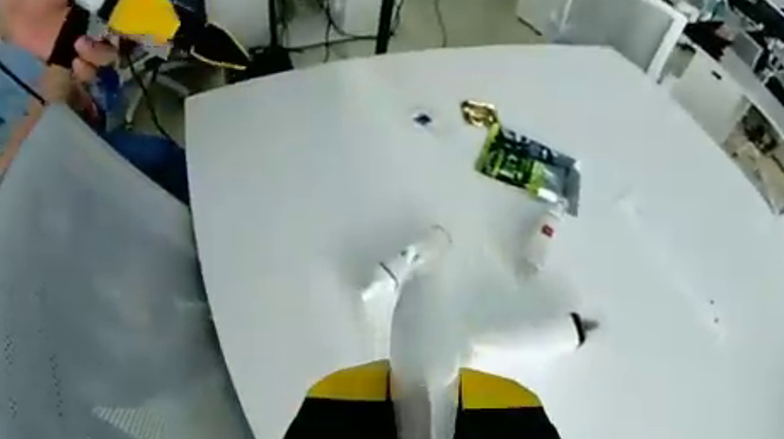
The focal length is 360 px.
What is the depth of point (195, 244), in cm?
35.8
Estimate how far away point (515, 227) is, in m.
0.436
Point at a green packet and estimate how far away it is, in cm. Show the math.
Position in the image: (513, 159)
Opposite edges: (484, 145), (579, 189)
Apparent span = √((579 - 484)² + (189 - 145)²) = 105 px
Actual span ≈ 15.6 cm
Distance from the camera = focal length × actual span / apparent span = 360 × 15.6 / 105 = 53.5 cm
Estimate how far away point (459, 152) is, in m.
0.501
